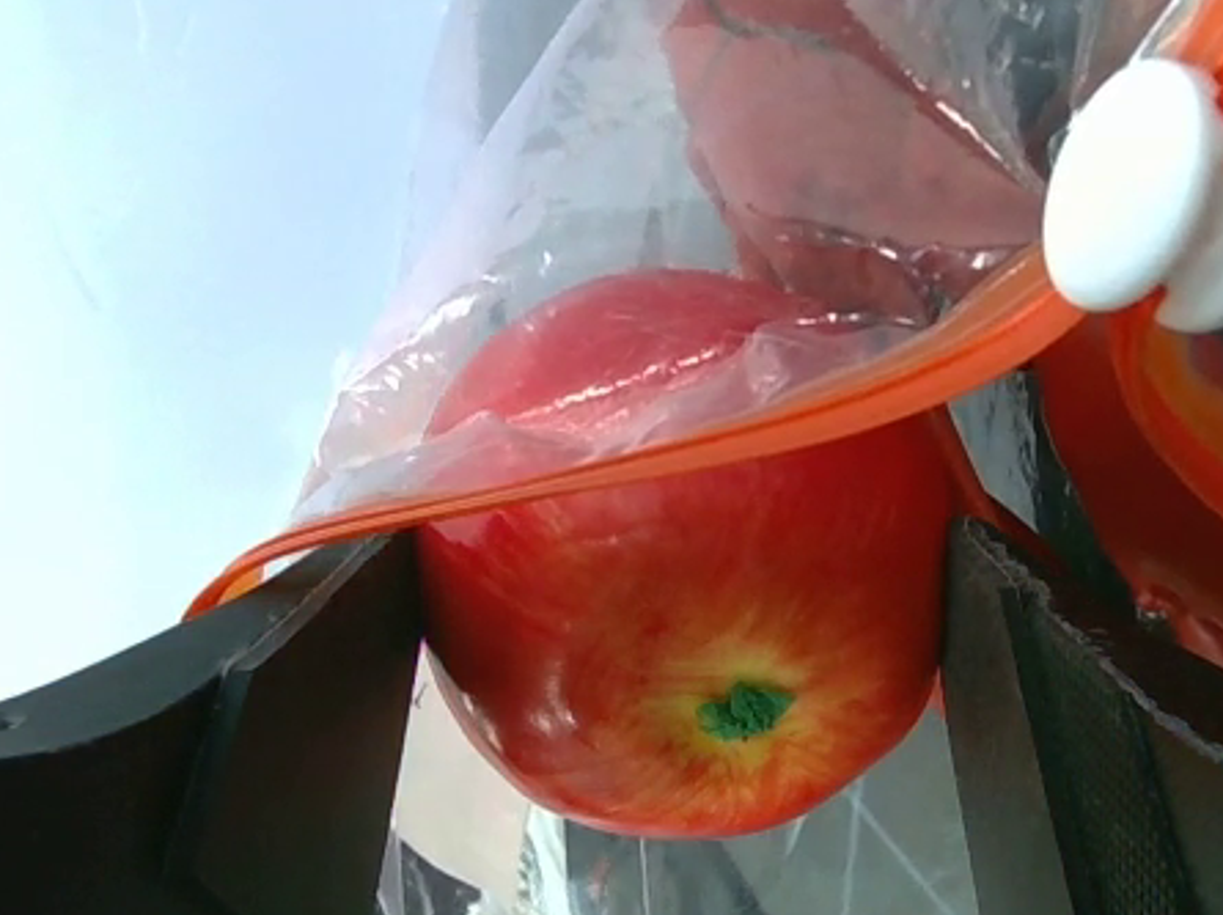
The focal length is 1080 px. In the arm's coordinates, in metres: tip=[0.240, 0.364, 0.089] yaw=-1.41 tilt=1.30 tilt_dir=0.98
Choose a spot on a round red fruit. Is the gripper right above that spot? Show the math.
Round red fruit: at (685, 616)
Spot straight below the gripper: (1089, 511)
Gap right in the picture ≈ 0.024 m, ignoring height (the point only appears left of the landing spot because of the viewpoint)
Gap up in the picture ≈ 0.000 m
Picture right, in the arm's axes = (cos(yaw), sin(yaw)) = (cos(-1.41), sin(-1.41)) = (0.160, -0.987)
Picture up, in the arm's axes = (-sin(yaw), cos(yaw)) = (0.987, 0.160)
Move = gap right · picture right + gap up · picture up = 0.024 · (0.160, -0.987) + 0.000 · (0.987, 0.160) = (0.004, -0.024) m
Target = tip + move = (0.240, 0.364) + (0.004, -0.024) = (0.244, 0.340) m
Length of the move = √(0.004² + (-0.024)²) = 0.024 m
Lined up (within 0.02 m)? 0.024 ≥ 0.02, so no
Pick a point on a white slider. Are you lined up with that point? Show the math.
White slider: at (1180, 190)
Spot straight below the gripper: (1089, 511)
Gap right in the picture ≈ 0.066 m
Gap up in the picture ≈ 0.047 m
Picture right, in the arm's axes = (cos(yaw), sin(yaw)) = (cos(-1.41), sin(-1.41)) = (0.160, -0.987)
Picture up, in the arm's axes = (-sin(yaw), cos(yaw)) = (0.987, 0.160)
Move = gap right · picture right + gap up · picture up = 0.066 · (0.160, -0.987) + 0.047 · (0.987, 0.160) = (0.057, -0.058) m
Target = tip + move = (0.240, 0.364) + (0.057, -0.058) = (0.297, 0.306) m
Length of the move = √(0.057² + (-0.058)²) = 0.081 m
Lined up (within 0.02 m)? 0.081 ≥ 0.02, so no
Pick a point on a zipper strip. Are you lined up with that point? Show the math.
Zipper strip: at (726, 438)
Spot straight below the gripper: (1089, 511)
Gap right in the picture ≈ 0.031 m, ignoring height (the point only appears left of the landing spot because of the viewpoint)
Gap up in the picture ≈ 0.022 m
Picture right, in the arm's axes = (cos(yaw), sin(yaw)) = (cos(-1.41), sin(-1.41)) = (0.160, -0.987)
Picture up, in the arm's axes = (-sin(yaw), cos(yaw)) = (0.987, 0.160)
Move = gap right · picture right + gap up · picture up = 0.031 · (0.160, -0.987) + 0.022 · (0.987, 0.160) = (0.027, -0.027) m
Target = tip + move = (0.240, 0.364) + (0.027, -0.027) = (0.267, 0.337) m
Length of the move = √(0.027² + (-0.027)²) = 0.038 m
Lined up (within 0.02 m)? 0.038 ≥ 0.02, so no
